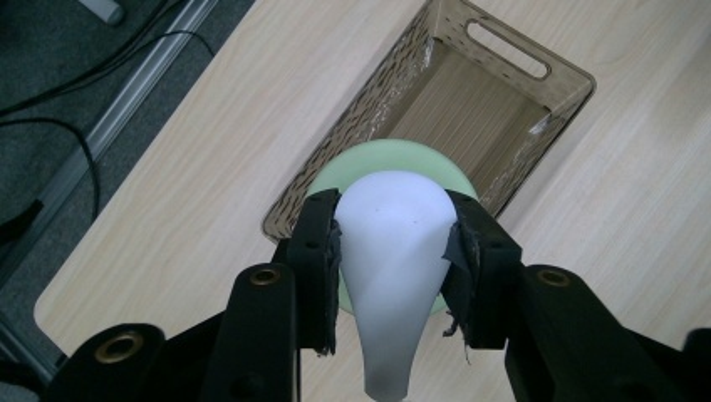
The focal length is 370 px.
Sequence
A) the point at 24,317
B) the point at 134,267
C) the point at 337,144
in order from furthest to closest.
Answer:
the point at 24,317 → the point at 134,267 → the point at 337,144

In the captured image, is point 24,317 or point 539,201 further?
point 24,317

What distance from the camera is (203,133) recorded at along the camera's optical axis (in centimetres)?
41.0

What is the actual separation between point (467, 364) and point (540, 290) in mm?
326

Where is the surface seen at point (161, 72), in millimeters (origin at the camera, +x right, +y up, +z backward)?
(-609, 404, -1137)

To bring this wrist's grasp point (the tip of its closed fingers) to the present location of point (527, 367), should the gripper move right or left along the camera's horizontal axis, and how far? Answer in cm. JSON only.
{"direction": "right", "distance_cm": 2.4}

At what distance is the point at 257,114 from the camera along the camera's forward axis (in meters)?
0.404

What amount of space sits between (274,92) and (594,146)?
33.5cm

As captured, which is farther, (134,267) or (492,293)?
(134,267)

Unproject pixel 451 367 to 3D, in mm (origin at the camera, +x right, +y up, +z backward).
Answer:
(94, -163, -355)

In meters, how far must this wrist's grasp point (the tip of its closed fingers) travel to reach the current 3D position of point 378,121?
0.283

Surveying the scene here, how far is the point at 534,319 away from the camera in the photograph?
0.215 feet

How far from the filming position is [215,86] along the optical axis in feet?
1.356

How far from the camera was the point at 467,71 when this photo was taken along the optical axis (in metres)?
0.376

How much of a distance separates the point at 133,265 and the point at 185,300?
75 mm

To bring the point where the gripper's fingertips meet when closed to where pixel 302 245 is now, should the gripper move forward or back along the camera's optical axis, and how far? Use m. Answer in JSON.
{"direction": "back", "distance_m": 0.034}

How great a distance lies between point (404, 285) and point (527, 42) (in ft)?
0.932

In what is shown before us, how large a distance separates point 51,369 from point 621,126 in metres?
1.531

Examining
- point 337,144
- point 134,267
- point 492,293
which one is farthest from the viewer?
point 134,267

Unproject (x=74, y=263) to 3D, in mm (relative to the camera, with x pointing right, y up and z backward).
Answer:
(-326, -73, -419)

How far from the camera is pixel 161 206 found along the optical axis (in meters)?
0.409

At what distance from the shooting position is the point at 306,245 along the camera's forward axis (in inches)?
3.18

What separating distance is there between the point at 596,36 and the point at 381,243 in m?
0.399

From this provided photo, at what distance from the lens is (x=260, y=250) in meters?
0.390

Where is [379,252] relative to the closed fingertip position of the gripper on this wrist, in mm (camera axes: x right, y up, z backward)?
(-3, -6, 20)

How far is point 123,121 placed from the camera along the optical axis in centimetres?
114.0
